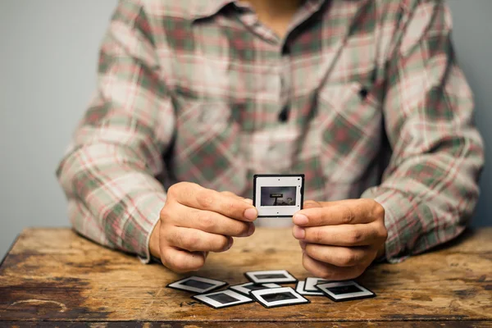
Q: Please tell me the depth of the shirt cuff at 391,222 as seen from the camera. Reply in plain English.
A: Close to 85.3 cm.
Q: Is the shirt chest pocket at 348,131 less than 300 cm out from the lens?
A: Yep.
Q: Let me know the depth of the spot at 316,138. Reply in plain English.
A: The depth is 109.0 cm.
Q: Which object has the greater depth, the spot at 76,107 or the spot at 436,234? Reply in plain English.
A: The spot at 76,107, by depth.
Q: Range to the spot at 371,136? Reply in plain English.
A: Approximately 110.6 cm.
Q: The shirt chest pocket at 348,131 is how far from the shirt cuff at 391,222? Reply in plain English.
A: It comes to 26.3 cm.
